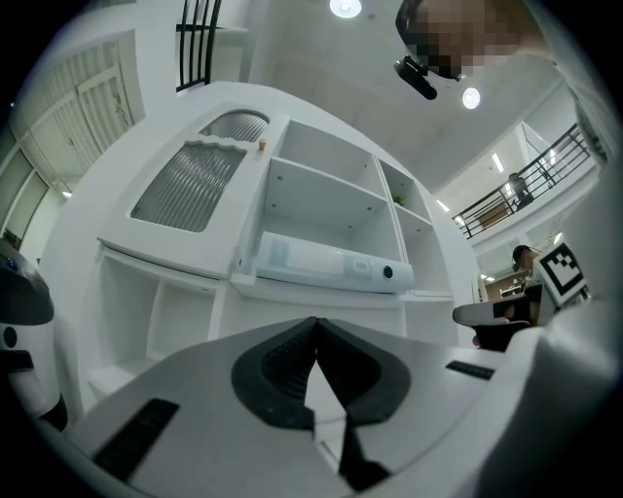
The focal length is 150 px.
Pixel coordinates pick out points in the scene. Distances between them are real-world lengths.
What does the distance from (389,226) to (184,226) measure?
508 mm

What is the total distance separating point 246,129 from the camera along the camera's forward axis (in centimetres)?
34.9

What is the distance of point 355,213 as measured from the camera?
0.51 metres

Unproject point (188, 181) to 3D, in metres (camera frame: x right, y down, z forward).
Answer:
(-0.250, -0.134, 0.228)

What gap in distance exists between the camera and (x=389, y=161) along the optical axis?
1316 mm

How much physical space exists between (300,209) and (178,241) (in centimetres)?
38.8

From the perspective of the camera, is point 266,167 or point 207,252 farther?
point 266,167

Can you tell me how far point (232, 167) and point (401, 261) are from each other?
476 mm

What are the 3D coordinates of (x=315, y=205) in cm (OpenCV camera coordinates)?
(1.1, -14.5, 49.0)

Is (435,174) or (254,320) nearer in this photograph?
(254,320)

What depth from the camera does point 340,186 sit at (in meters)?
0.41

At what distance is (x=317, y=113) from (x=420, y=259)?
1.69 metres

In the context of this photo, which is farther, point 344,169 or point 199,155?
point 344,169

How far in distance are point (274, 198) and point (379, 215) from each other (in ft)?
1.19

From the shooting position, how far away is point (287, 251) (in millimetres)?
209

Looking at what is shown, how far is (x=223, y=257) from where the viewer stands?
201mm

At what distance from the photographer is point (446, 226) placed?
1.29 m

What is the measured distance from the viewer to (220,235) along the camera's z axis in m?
0.21

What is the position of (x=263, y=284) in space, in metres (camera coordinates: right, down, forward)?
(-0.076, 0.056, 0.216)

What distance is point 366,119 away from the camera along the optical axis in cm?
211.5

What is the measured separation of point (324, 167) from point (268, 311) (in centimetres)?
65.6

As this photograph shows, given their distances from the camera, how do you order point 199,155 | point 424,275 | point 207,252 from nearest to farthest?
point 207,252, point 199,155, point 424,275

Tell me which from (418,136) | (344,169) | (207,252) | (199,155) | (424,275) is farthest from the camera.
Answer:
(418,136)
